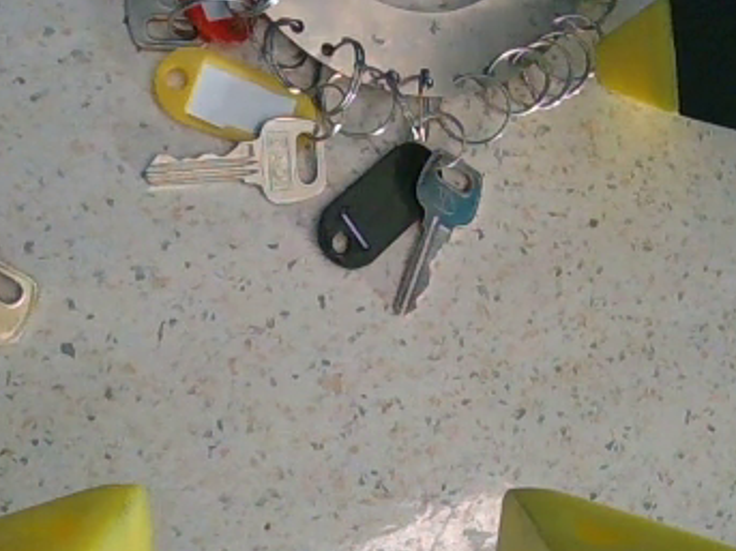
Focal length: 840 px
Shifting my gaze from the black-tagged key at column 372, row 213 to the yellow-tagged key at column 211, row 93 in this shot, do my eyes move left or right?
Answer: left
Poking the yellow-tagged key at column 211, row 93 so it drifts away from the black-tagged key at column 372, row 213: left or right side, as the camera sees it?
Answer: right
